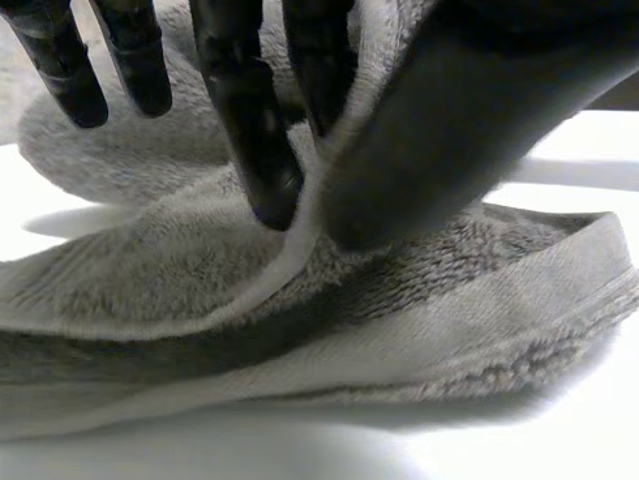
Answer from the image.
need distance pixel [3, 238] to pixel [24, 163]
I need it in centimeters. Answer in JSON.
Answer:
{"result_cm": 23.9}
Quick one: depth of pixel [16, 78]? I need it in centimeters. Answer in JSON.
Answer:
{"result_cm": 61.8}
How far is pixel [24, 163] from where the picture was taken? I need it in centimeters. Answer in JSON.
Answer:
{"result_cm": 53.2}
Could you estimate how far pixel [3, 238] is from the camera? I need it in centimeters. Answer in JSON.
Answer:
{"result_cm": 33.1}
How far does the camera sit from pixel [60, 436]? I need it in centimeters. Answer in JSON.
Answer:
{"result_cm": 15.7}
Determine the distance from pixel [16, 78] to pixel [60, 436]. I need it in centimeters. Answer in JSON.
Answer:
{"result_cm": 60.3}
